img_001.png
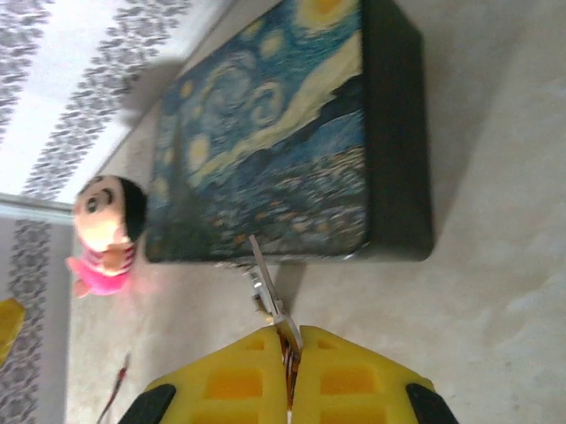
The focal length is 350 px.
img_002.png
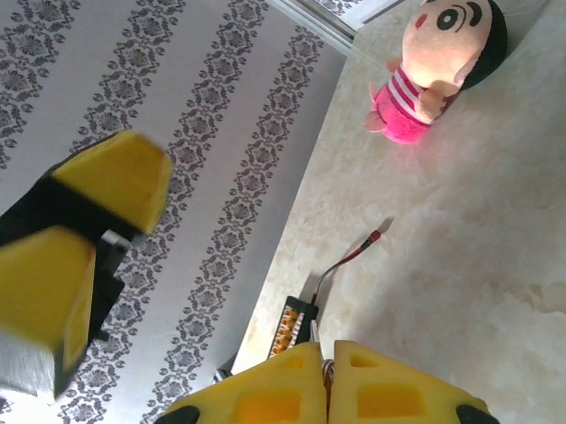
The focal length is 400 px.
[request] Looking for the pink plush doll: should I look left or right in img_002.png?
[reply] right
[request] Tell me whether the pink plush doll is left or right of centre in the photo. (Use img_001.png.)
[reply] left
